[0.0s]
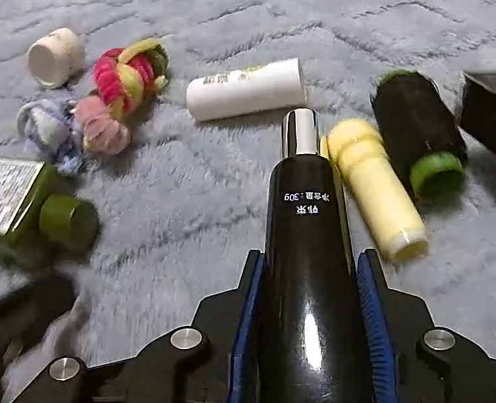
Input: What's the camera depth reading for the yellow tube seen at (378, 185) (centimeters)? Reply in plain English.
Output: The image puts the yellow tube seen at (378, 185) at a depth of 12.4 cm.
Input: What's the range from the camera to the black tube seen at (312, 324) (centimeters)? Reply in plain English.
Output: The depth of the black tube seen at (312, 324) is 9.6 cm.
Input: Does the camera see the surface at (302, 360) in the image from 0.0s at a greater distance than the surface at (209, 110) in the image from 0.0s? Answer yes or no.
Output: No.
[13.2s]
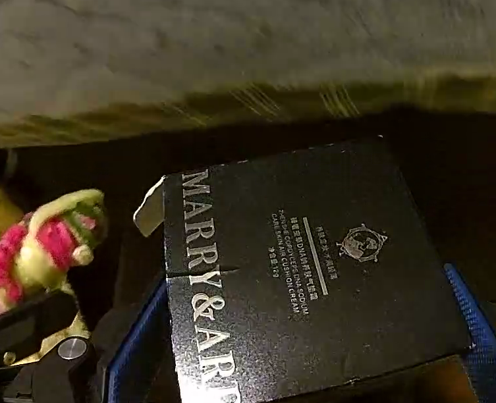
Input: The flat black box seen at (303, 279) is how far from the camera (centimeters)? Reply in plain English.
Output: Relative to the camera, the flat black box seen at (303, 279) sits at a depth of 9.9 cm.
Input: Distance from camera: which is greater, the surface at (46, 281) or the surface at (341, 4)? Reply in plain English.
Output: Checking the surface at (46, 281) against the surface at (341, 4), the farther from the camera turns out to be the surface at (46, 281).
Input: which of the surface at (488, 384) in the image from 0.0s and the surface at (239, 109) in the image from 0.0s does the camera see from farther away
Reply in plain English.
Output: Looking at the surface at (488, 384) in the image from 0.0s and the surface at (239, 109) in the image from 0.0s, the one further back is the surface at (239, 109) in the image from 0.0s.
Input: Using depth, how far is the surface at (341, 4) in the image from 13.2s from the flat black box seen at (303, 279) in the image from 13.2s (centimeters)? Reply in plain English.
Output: The straight-line distance between the surface at (341, 4) in the image from 13.2s and the flat black box seen at (303, 279) in the image from 13.2s is 6.9 cm.
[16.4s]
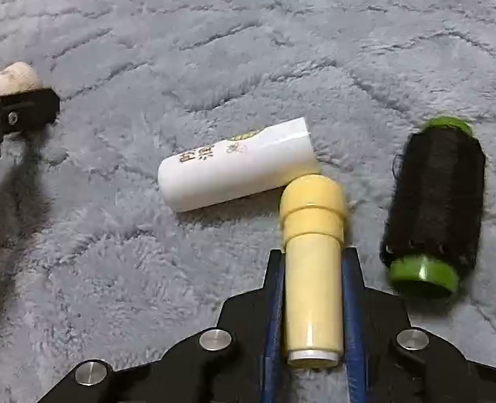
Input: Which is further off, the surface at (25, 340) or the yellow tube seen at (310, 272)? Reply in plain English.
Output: As for the surface at (25, 340) and the yellow tube seen at (310, 272), the farther away is the surface at (25, 340).
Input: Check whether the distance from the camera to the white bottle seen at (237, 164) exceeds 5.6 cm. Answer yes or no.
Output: Yes.
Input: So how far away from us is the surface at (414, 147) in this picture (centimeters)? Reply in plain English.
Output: Relative to the camera, the surface at (414, 147) sits at a depth of 11.6 cm.
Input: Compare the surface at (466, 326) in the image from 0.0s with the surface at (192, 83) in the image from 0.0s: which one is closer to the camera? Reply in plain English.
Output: Looking at the surface at (466, 326) in the image from 0.0s and the surface at (192, 83) in the image from 0.0s, what sits nearer the lens is the surface at (466, 326) in the image from 0.0s.
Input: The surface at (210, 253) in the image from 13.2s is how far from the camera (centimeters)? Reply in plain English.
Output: The camera is separated from the surface at (210, 253) in the image from 13.2s by 10.6 cm.
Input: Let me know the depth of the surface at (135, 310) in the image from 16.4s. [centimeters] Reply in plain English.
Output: The distance from the camera to the surface at (135, 310) in the image from 16.4s is 12.3 cm.
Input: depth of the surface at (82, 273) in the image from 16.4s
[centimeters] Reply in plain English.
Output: The surface at (82, 273) in the image from 16.4s is at a depth of 13.5 cm.
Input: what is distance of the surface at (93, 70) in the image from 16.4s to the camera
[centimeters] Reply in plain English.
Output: Measured from the camera, the surface at (93, 70) in the image from 16.4s is 20.9 cm away.
